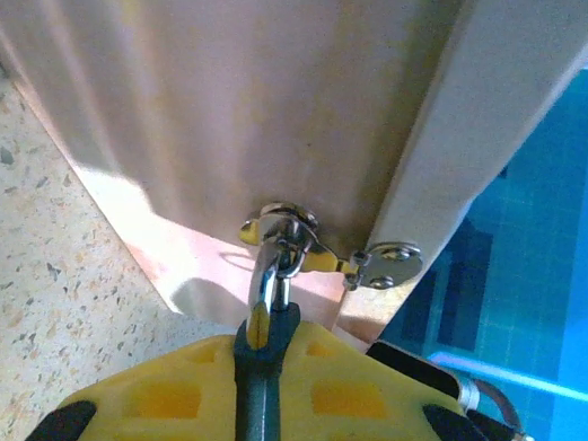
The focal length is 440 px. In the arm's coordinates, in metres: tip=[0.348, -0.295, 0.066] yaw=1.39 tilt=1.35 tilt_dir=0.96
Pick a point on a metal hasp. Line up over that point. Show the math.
Metal hasp: pixel (384, 266)
Where the gripper would land: (33, 296)
Gap right in the picture ≈ 0.019 m
Gap up in the picture ≈ 0.014 m
Picture right, in the arm's axes = (cos(yaw), sin(yaw)) = (cos(1.39), sin(1.39)) = (0.180, 0.984)
Picture up, in the arm's axes = (-sin(yaw), cos(yaw)) = (-0.984, 0.180)
Move = gap right × picture right + gap up × picture up = 0.019 × (0.180, 0.984) + 0.014 × (-0.984, 0.180) = (-0.010, 0.021) m
Target = tip + move = (0.348, -0.295) + (-0.010, 0.021) = (0.338, -0.274) m
Length of the move = √((-0.010)² + 0.021²) = 0.023 m
Lined up already (within 0.02 m)? 0.023 ≥ 0.02, so no
